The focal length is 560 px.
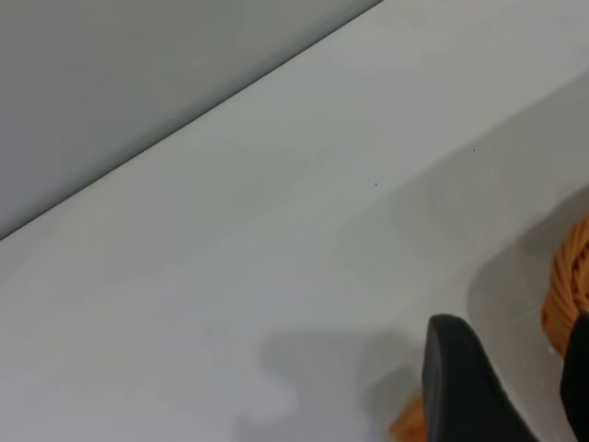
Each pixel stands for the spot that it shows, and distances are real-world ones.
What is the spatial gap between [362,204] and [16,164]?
250 millimetres

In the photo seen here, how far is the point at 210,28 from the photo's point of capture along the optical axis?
15.66 inches

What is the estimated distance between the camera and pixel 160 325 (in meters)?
0.409

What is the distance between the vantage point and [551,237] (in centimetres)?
39.3

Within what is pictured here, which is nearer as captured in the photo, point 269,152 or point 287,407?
point 287,407

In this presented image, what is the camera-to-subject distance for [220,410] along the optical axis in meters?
0.386

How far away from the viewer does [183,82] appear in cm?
43.1

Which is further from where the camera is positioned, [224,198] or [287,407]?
[224,198]

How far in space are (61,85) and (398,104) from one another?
240 mm

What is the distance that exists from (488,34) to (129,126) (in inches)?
11.33

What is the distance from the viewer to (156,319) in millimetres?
411

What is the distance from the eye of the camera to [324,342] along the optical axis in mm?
390

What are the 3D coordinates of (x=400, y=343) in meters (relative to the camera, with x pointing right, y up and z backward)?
(0.068, -0.079, -0.384)

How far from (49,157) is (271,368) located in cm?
22.4

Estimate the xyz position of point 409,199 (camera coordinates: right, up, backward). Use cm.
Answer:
(7.9, 2.1, -41.3)

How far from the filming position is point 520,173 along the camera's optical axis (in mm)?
408

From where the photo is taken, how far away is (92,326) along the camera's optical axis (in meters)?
0.416

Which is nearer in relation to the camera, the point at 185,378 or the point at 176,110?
the point at 185,378

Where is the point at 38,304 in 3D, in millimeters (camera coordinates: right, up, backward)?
(-197, -58, -428)

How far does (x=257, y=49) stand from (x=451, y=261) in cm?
22.1

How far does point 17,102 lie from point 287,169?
18.7 cm
